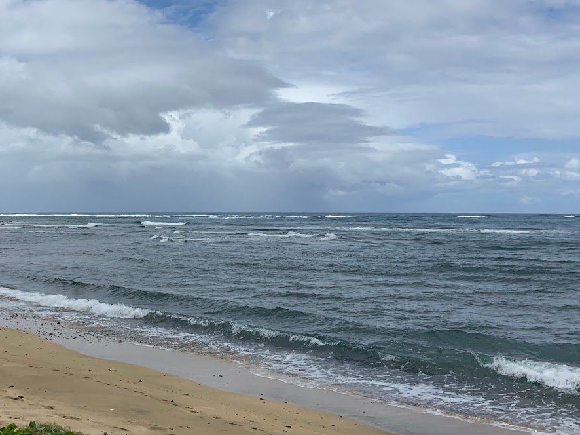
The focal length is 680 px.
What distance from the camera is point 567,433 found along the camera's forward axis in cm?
1027

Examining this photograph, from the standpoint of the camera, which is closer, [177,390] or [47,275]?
[177,390]

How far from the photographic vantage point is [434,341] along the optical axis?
16.0 metres

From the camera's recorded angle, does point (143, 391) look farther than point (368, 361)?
No

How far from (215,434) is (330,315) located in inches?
443

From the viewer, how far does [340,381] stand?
1278 centimetres

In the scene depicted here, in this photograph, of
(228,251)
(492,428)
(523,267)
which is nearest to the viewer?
(492,428)

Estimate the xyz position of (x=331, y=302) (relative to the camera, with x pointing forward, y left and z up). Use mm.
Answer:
(21664, -1212, -2610)

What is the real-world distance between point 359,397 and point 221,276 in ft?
58.5

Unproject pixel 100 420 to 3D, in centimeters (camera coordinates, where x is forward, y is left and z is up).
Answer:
(804, 226, -240)

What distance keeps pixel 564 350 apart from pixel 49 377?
10620mm

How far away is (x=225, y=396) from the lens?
1091 cm

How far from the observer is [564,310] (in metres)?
21.2

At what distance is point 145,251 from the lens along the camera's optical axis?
1700 inches

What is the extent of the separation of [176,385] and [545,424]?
556cm

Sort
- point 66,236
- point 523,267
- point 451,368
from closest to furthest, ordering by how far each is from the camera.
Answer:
point 451,368
point 523,267
point 66,236

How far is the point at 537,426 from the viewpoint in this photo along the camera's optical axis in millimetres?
10529

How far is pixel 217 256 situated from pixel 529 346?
83.8 ft

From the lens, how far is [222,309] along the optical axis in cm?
2039

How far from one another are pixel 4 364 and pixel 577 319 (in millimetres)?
15098

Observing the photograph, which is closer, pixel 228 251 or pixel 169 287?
pixel 169 287

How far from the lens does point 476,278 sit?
96.1 feet

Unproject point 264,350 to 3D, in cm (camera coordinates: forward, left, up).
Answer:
(1547, 61, -293)
